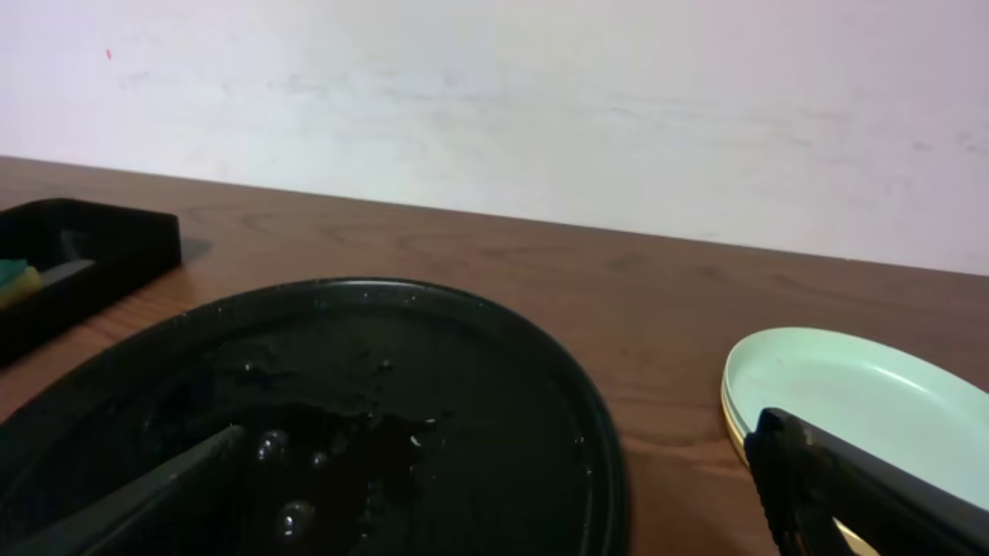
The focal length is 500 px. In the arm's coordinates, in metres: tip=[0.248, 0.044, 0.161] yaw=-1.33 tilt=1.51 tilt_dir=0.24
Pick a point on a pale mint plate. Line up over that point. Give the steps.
Pale mint plate: pixel (856, 386)
Spot straight below the gripper: below the image
Offset right in the image ≈ 0.270 m
Offset up in the image ≈ 0.214 m
Image right, in the arm's axes = (cos(yaw), sin(yaw)) = (cos(-1.33), sin(-1.33)) = (0.238, -0.971)
Image up, in the arm's axes = (-sin(yaw), cos(yaw)) = (0.971, 0.238)
Move = offset right · image right + offset up · image up = 0.270 · (0.238, -0.971) + 0.214 · (0.971, 0.238) = (0.272, -0.211) m
Target = tip + move = (0.248, 0.044) + (0.272, -0.211) = (0.520, -0.167) m
Length of the move = √(0.272² + (-0.211)²) = 0.344 m
Lined up before moving (within 0.02 m)? 0.344 ≥ 0.02, so no
